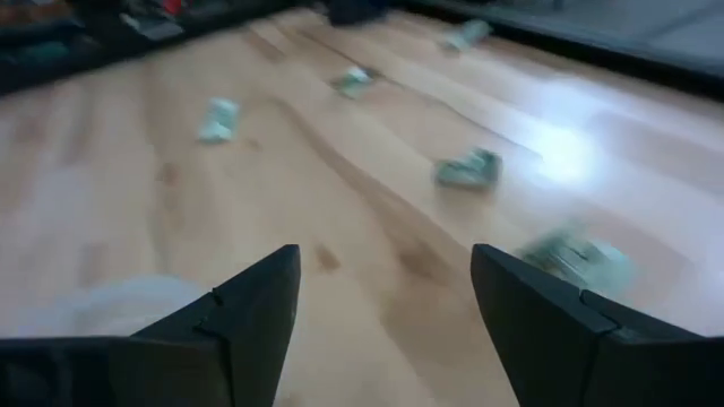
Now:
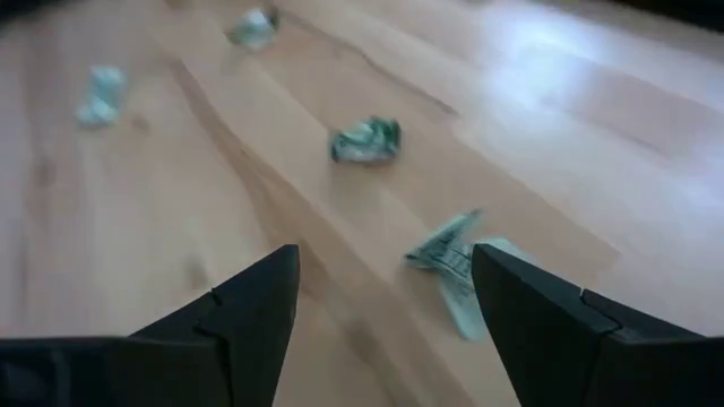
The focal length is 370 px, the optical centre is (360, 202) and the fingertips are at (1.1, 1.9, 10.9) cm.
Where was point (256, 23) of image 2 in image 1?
[358, 76]
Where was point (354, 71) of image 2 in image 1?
[446, 120]
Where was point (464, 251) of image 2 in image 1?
[581, 252]
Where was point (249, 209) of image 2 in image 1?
[369, 215]
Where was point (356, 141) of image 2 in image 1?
[469, 168]
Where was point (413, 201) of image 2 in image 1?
[514, 218]
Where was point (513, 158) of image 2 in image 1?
[595, 192]
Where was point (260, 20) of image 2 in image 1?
[361, 75]
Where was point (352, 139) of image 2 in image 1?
[465, 166]
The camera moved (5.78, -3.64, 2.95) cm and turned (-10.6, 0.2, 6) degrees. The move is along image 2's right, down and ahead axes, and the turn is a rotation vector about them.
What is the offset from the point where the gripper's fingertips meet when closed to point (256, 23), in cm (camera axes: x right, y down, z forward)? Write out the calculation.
In image 1: (358, 76)
Lens distortion: small
With the camera's turn undone = (358, 76) rotated by (10.6, -0.2, -6) degrees = (338, -5)
Disparity in x = 338 − 256 = 82 px
Pixels from centre = 338 − 360 = -22 px
Depth = (focal length × move right − pixels from centre × move ahead) / disparity = (370 × 5.78 − (-22) × 2.95) / 82 = (2138.6 − (-64.9)) / 82 = 2203.5 / 82 = 26.9 cm
Right of the camera ≈ -7.6 cm
Down from the camera ≈ -13.1 cm
Offset = (right, down, depth) − fingertips = (-7.6, -13.1, 26.9) − (1.1, 1.9, 10.9) = (-8.7, -15.0, 16.0) cm
Between the fingers? no
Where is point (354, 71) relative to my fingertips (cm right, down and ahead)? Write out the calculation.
In image 1: (446, 120)
Lens distortion: small
With the camera's turn undone = (446, 120) rotated by (10.6, -0.2, -6) degrees = (437, 35)
Disparity in x = 437 − 354 = 83 px
Pixels from centre = 437 − 360 = 77 px
Depth = (focal length × move right − pixels from centre × move ahead) / disparity = (370 × 5.78 − 77 × 2.95) / 83 = (2138.6 − 227.15) / 83 = 1911.45 / 83 = 23.0 cm
Right of the camera = (x − centre x) × depth / focal length = (354 − 360) × 23.0 / 370 = -0.4 cm
Down from the camera = (y − centre y) × depth / focal length = (71 − 202) × 23.0 / 370 = -8.1 cm
Offset = (right, down, depth) − fingertips = (-0.4, -8.1, 23.0) − (1.1, 1.9, 10.9) = (-1.5, -10.0, 12.1) cm
Between the fingers? no
